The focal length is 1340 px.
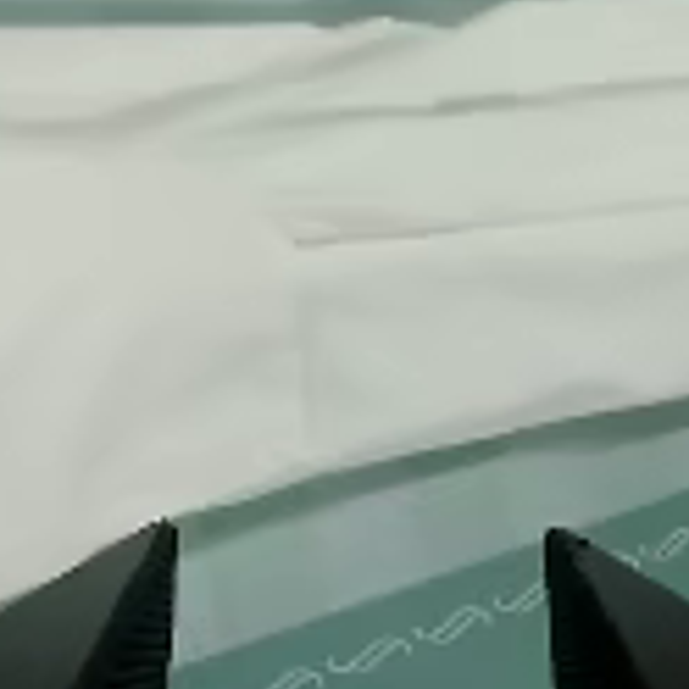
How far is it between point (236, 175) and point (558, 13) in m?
0.154

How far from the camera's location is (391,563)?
456 millimetres

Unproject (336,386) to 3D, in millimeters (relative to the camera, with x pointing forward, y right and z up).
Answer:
(452, -3, -14)

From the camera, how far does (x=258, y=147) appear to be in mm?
448

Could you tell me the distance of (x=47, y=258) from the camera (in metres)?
0.411

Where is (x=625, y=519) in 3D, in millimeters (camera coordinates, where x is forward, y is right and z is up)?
(503, 106, -66)

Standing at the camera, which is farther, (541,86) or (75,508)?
(541,86)

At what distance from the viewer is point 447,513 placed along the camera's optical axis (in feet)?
1.532

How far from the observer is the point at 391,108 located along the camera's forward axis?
0.473 m

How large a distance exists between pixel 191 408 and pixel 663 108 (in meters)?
0.235

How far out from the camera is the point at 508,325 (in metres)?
0.486

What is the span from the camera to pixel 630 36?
0.527m

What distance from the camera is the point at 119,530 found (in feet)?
1.355

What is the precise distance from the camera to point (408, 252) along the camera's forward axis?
18.48 inches

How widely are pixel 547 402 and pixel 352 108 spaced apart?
0.129 m

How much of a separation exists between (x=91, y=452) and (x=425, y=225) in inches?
5.69

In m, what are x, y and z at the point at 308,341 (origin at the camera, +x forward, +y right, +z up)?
(0.449, -0.012, 0.001)

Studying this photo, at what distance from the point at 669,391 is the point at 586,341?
44mm

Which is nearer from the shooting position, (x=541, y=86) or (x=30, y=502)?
(x=30, y=502)

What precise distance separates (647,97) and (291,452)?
210mm
